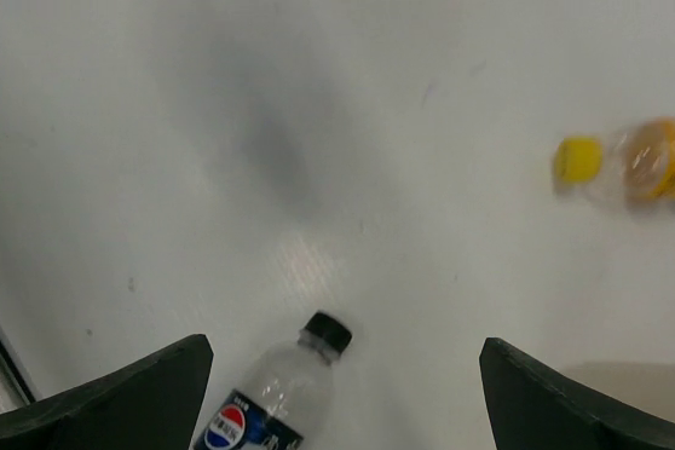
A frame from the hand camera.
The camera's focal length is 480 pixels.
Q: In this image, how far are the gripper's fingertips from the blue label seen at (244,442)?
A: 141 millimetres from the fingertips.
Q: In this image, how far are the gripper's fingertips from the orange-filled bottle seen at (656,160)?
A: 291 millimetres from the fingertips.
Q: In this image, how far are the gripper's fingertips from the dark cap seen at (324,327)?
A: 151 millimetres from the fingertips.
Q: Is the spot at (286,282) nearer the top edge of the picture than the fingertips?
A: Yes.
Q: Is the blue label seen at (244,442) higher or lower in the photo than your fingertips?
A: In the photo, the blue label seen at (244,442) appears lower than the fingertips.
